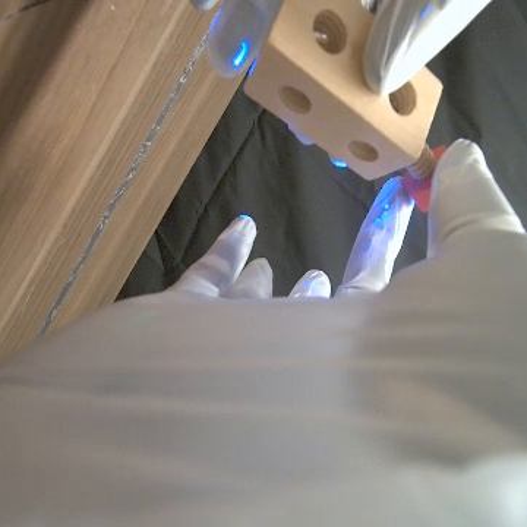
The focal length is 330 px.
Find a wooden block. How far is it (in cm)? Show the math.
Pixel: (369, 126)
Endpoints: (273, 27), (425, 137)
Span in pixels = √((425 − 273)² + (137 − 27)²) = 188 px
True span ≈ 5.1 cm
Distance = focal length × true span ÷ span in pixels = 330 × 5.1 ÷ 188 = 9.0 cm
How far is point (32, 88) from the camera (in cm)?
15.6
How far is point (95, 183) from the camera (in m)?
0.27
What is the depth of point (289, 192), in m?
0.62
